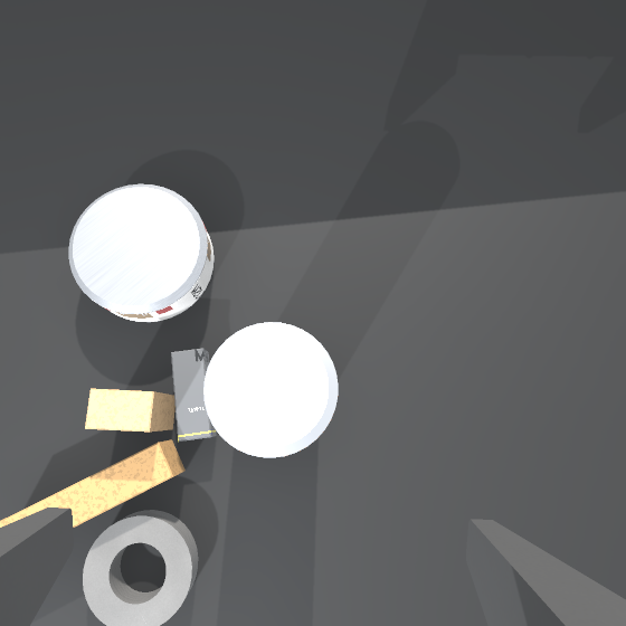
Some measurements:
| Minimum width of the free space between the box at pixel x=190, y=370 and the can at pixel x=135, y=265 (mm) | 25 |
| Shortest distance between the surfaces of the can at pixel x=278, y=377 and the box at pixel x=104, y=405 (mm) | 40 |
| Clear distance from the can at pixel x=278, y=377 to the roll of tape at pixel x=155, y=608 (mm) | 68 |
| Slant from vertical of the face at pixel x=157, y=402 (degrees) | 1 |
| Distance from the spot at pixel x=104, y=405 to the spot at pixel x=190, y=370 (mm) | 55 |
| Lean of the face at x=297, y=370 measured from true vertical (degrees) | 90 |
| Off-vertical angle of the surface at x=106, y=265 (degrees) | 90 |
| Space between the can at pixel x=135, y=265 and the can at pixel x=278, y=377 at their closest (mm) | 58 |
